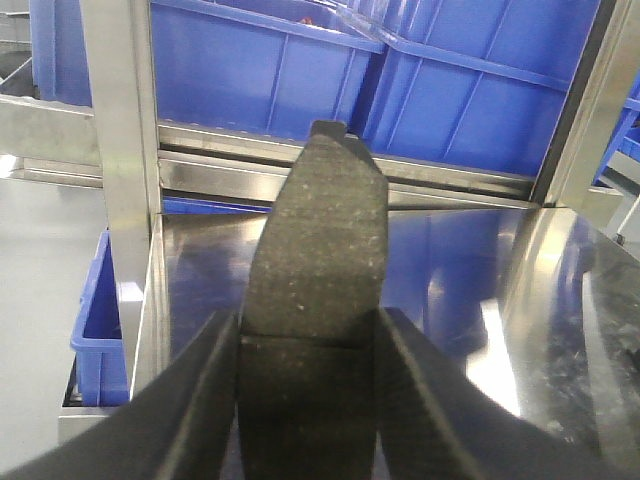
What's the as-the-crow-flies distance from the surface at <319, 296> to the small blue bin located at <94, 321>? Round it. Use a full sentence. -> In the real scene, the surface at <319, 296> and the small blue bin located at <94, 321> are separated by 0.80 m, point to point.
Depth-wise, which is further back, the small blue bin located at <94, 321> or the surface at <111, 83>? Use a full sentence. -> Given the small blue bin located at <94, 321> and the surface at <111, 83>, the farther one from the lens is the small blue bin located at <94, 321>.
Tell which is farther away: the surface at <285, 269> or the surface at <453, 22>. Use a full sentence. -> Given the surface at <285, 269> and the surface at <453, 22>, the farther one from the lens is the surface at <453, 22>.
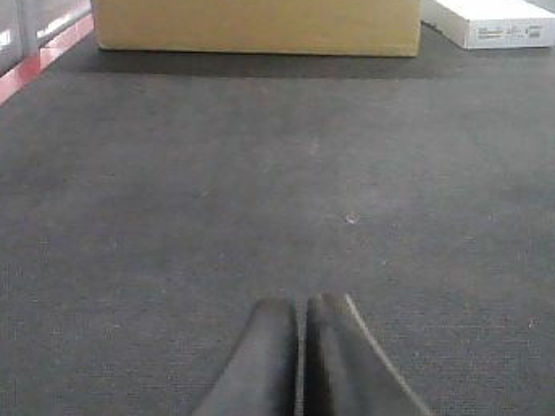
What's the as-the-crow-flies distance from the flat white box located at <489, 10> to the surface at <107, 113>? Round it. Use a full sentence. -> In the real scene, the flat white box located at <489, 10> and the surface at <107, 113> are separated by 0.64 m, point to point.
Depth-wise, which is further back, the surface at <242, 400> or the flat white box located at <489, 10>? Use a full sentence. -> Given the surface at <242, 400> and the flat white box located at <489, 10>, the farther one from the lens is the flat white box located at <489, 10>.
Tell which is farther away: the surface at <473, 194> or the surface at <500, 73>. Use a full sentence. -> Given the surface at <473, 194> and the surface at <500, 73>, the farther one from the lens is the surface at <500, 73>.
